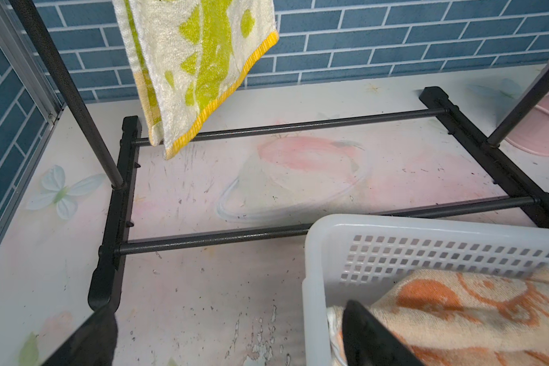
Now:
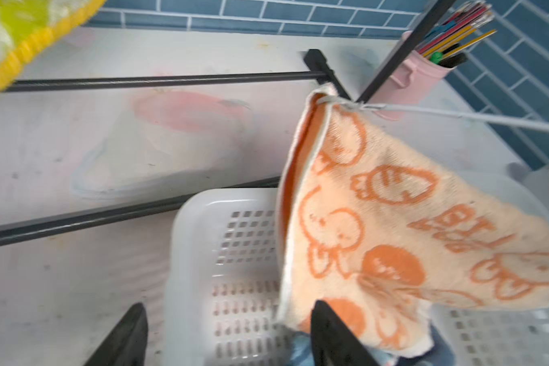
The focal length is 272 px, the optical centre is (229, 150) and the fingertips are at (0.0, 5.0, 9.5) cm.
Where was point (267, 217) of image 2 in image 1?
[388, 244]
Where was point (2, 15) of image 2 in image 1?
[197, 96]
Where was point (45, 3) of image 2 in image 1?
[217, 85]
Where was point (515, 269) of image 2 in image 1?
out of view
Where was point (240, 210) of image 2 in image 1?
[362, 234]
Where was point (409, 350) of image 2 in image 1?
out of view
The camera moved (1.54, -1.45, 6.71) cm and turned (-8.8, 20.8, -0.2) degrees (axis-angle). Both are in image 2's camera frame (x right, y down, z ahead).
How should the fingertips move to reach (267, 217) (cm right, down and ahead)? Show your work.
Same point in image 1: (388, 244)
Lens distortion: small, but non-square pixels can throw off triangulation
Estimated depth ~ 23.8 cm
Right of the camera ~ 3.3 cm
Down from the camera ~ 5.5 cm
From the fingertips = (right, down, depth) - fingertips = (3.3, 5.5, 23.8) - (0.0, 5.0, 9.5) = (3.3, 0.5, 14.3) cm
Would the fingertips close on that exact spot? no
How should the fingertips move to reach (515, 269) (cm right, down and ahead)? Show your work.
Same point in image 1: out of view, so can't triangulate
Estimated depth ~ 19.8 cm
Right of the camera ~ 21.0 cm
Down from the camera ~ 8.0 cm
From the fingertips = (right, down, depth) - fingertips = (21.0, 8.0, 19.8) - (0.0, 5.0, 9.5) = (21.0, 3.0, 10.3) cm
Would the fingertips close on that exact spot? no
